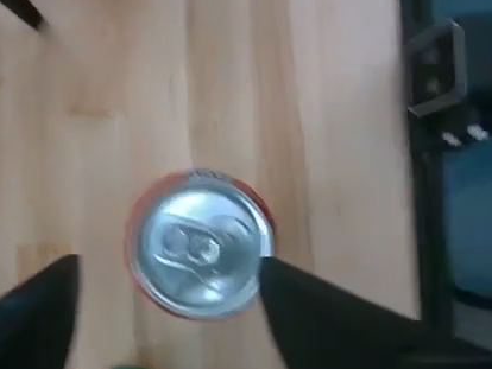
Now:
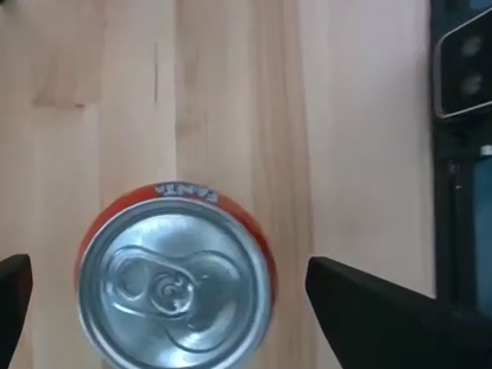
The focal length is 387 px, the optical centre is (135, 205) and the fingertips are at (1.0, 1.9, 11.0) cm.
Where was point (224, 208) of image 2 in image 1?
[237, 186]
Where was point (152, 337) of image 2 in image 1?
[189, 282]
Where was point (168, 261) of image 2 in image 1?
[198, 224]
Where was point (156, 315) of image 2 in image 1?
[191, 265]
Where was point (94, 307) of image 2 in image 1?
[146, 264]
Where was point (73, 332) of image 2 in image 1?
[115, 301]
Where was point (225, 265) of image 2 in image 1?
[238, 226]
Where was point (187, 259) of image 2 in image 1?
[211, 222]
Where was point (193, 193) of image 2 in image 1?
[212, 176]
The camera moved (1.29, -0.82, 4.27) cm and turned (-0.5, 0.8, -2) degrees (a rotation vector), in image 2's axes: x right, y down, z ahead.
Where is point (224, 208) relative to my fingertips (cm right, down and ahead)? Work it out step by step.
Match in image 1: (237, 186)
Lens distortion: small
Corrected for the turn = (237, 186) rotated by (0.5, -0.8, 2) degrees = (232, 186)
Shift in y = 186 - 208 = -22 px
Pixels from centre = 186 - 205 = -19 px
Depth = (focal length * move down - pixels from centre * move ahead) / shift = (387 * (-0.82) - (-19) * 4.27) / (-22) = (-317.34 - (-81.13)) / (-22) = -236.21 / (-22) = 10.7 cm
Right of the camera = (x - centre x) * depth / focal length = (224 - 135) * 10.7 / 387 = 2.5 cm
Down from the camera = (y - centre y) * depth / focal length = (208 - 205) * 10.7 / 387 = 0.1 cm
Offset = (right, down, depth) - fingertips = (2.5, 0.1, 10.7) - (1.0, 1.9, 11.0) = (1.5, -1.8, -0.3) cm
Between the fingers? maybe
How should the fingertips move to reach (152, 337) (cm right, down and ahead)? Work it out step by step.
Match in image 1: (189, 282)
Lens distortion: small
Corrected for the turn = (189, 282) rotated by (0.5, -0.8, 2) degrees = (181, 280)
Shift in y = 280 - 337 = -57 px
Pixels from centre = 280 - 205 = 75 px
Depth = (focal length * move down - pixels from centre * move ahead) / shift = (387 * (-0.82) - 75 * 4.27) / (-57) = (-317.34 - 320.25) / (-57) = -637.59 / (-57) = 11.2 cm
Right of the camera = (x - centre x) * depth / focal length = (152 - 135) * 11.2 / 387 = 0.5 cm
Down from the camera = (y - centre y) * depth / focal length = (337 - 205) * 11.2 / 387 = 3.8 cm
Offset = (right, down, depth) - fingertips = (0.5, 3.8, 11.2) - (1.0, 1.9, 11.0) = (-0.5, 1.9, 0.2) cm
Between the fingers? no
